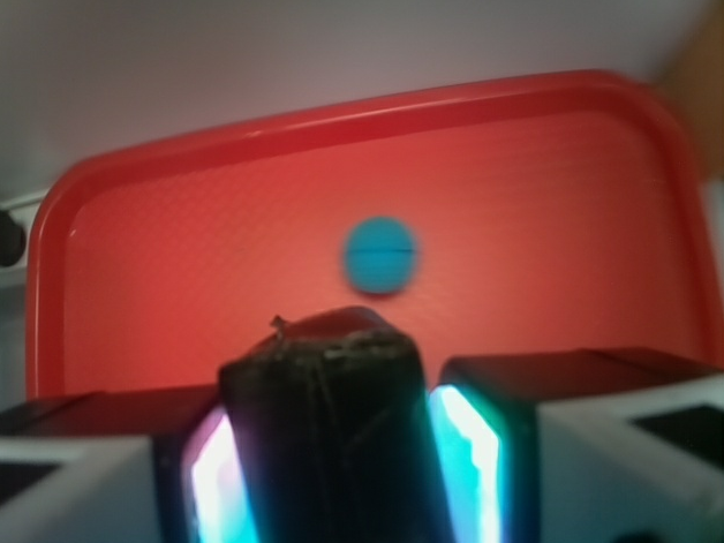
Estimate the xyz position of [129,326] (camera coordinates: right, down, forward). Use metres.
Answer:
(-0.145, 0.035, 0.226)

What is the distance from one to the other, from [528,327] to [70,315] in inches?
11.16

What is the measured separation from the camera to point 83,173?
245 millimetres

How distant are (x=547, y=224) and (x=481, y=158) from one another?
2.16 inches

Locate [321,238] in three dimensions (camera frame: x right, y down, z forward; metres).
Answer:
(-0.025, -0.020, 0.229)

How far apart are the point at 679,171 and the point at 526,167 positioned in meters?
0.087

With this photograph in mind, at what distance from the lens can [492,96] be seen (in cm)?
22.8

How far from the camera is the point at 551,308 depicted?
212 millimetres

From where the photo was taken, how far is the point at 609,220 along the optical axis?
0.720ft

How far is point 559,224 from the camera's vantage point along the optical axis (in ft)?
0.725

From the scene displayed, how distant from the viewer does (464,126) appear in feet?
0.780

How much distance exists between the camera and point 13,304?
24.7 centimetres

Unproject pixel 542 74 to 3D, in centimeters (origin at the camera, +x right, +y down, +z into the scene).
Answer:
(11.2, -12.2, 23.3)

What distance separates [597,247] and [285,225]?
0.600 feet

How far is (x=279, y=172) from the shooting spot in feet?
0.790

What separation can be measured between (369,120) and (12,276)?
28.1 cm

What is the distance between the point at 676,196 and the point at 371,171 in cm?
17.8

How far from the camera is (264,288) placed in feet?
0.738
